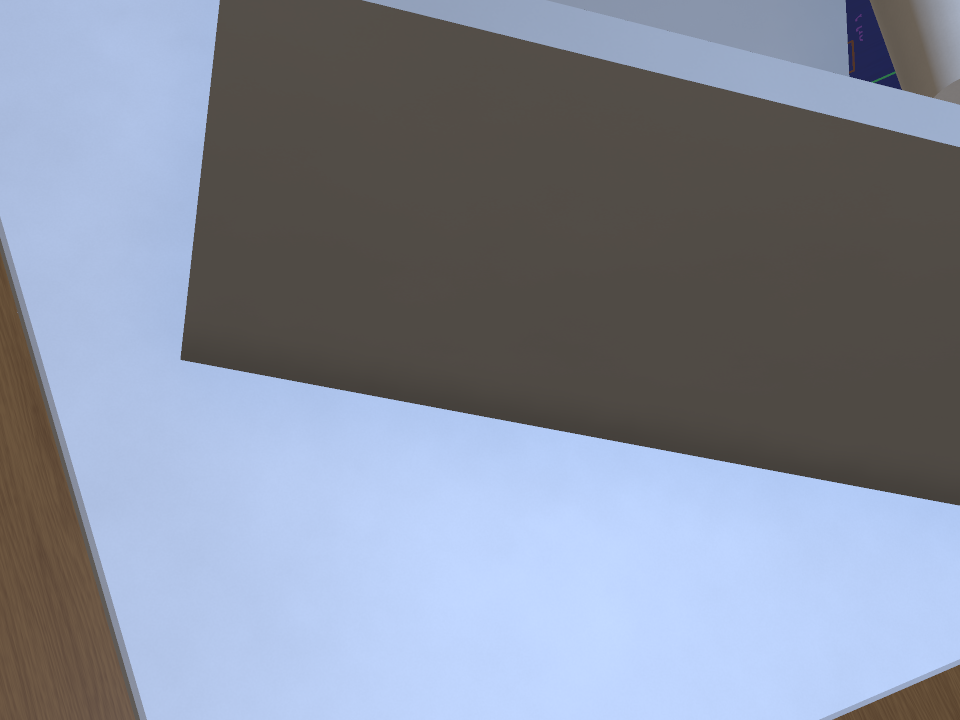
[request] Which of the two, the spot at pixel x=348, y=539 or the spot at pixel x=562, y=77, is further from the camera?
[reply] spot at pixel x=348, y=539
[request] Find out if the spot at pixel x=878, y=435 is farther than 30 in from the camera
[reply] no
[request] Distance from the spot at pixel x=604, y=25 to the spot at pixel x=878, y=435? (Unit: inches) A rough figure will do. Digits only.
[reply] 10
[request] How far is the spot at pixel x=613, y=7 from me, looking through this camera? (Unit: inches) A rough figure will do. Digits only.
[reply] 24
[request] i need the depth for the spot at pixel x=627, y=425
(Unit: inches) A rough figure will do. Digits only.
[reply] 20
